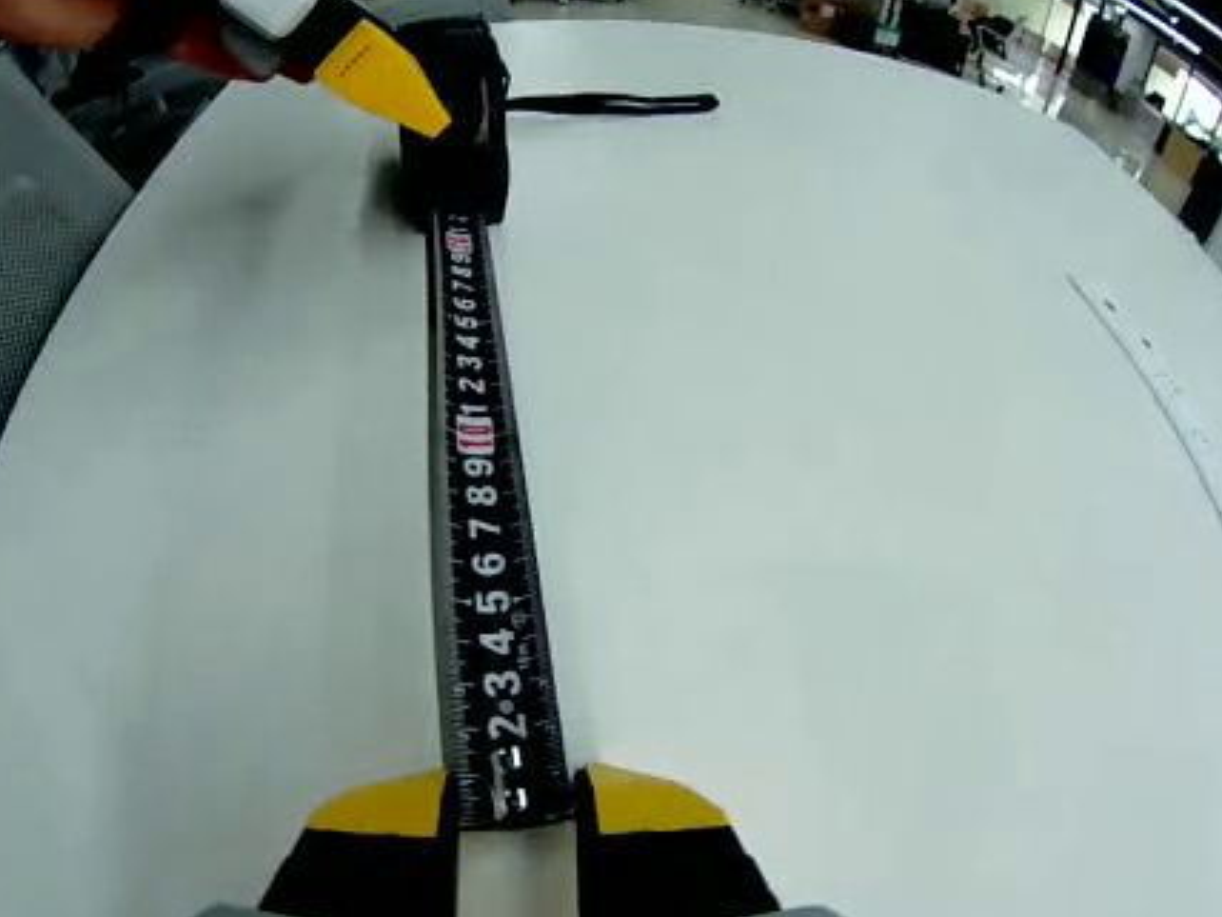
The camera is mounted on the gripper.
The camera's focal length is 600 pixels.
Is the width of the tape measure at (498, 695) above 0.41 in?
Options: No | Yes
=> Yes
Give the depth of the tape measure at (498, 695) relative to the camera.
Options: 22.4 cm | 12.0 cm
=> 12.0 cm
